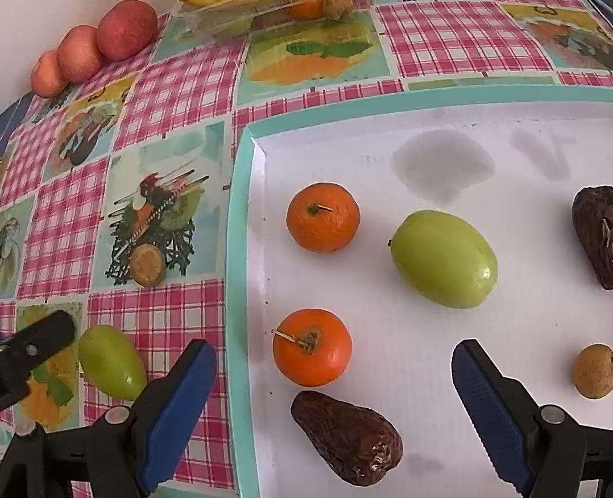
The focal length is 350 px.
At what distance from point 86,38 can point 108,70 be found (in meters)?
0.058

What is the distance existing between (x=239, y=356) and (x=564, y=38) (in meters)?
0.351

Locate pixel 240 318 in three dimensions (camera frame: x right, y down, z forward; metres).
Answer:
(-0.033, 0.034, 0.168)

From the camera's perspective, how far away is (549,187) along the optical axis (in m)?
0.167

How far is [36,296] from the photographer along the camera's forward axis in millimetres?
247

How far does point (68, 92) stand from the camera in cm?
36.8

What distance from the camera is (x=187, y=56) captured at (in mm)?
304

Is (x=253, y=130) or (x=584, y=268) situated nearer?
(x=584, y=268)

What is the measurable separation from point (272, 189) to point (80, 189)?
201mm

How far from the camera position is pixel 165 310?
0.207 m

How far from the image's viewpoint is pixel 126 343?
185mm

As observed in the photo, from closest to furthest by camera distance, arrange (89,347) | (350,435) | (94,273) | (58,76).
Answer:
(350,435) → (89,347) → (94,273) → (58,76)

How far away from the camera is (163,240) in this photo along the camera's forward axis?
8.90 inches

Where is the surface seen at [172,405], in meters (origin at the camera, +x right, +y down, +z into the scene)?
(-0.035, 0.040, 0.079)

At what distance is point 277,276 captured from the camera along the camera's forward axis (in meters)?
0.192

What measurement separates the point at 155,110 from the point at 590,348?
0.355 metres

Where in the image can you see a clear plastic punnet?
(277,8)

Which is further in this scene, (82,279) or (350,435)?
(82,279)
